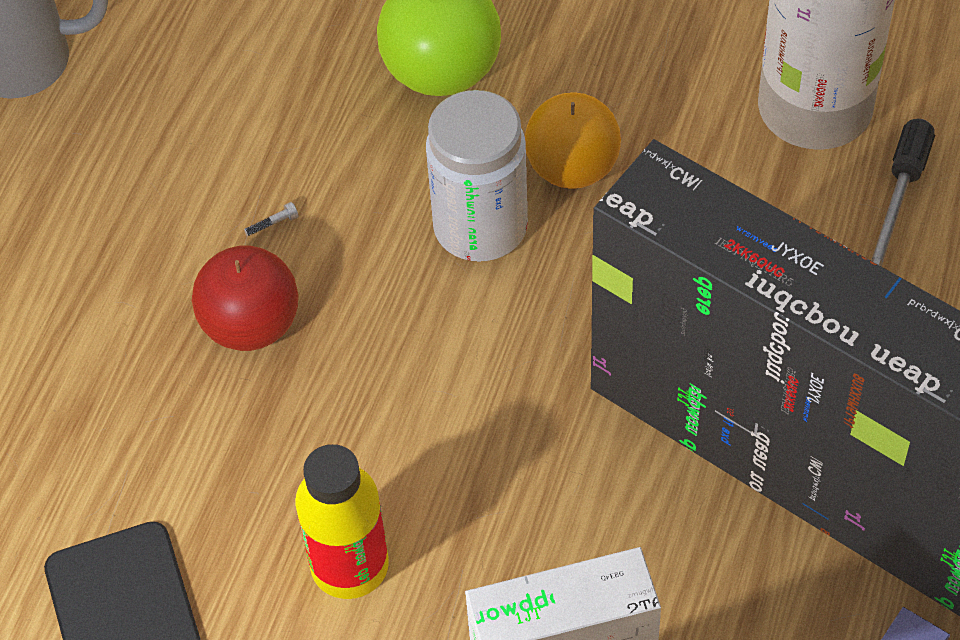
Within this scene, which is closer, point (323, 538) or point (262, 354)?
point (323, 538)

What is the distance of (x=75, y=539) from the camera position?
4.221 ft

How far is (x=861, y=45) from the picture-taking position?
4.381ft

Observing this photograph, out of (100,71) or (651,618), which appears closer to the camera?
(651,618)

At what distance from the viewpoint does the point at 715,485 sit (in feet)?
4.235

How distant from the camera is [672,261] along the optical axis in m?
1.155

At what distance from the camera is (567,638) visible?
1.088 metres

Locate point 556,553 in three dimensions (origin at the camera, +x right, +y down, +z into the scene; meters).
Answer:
(0.045, 0.136, 1.271)

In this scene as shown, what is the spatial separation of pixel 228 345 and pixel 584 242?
237 millimetres

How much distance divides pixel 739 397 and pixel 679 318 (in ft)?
0.199

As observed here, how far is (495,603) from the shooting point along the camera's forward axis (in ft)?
3.574

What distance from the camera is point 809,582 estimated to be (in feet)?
4.118

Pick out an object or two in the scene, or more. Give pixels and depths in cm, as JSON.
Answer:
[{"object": "bottle", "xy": [341, 523], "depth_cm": 118.7}, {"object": "jar", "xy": [477, 175], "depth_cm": 130.4}]

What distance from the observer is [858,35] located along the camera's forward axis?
1.325 metres

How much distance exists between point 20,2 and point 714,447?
527 millimetres

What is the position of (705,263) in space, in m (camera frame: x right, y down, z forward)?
(0.118, -0.030, 1.144)

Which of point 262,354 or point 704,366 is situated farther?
point 262,354

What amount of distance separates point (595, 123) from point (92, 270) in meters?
0.333
